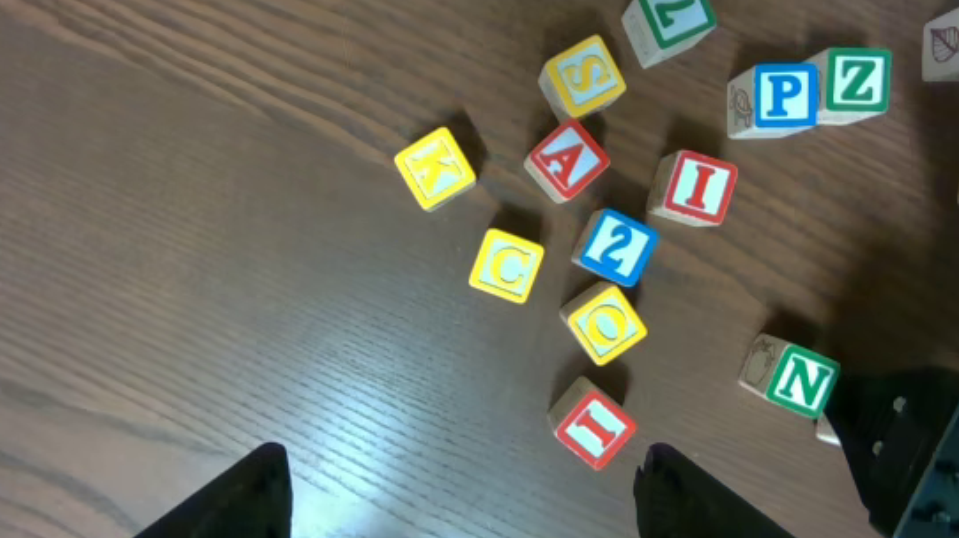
In a horizontally flipped copy of this photo, which side would the blue-lettered cube @ column 618, row 241 be on compared with the yellow block @ column 432, row 165, left or right?
left
After mirroring the image horizontally, which of the two has the larger x coordinate, the blue-lettered cube @ column 618, row 241 or the yellow block @ column 432, row 165?
the yellow block
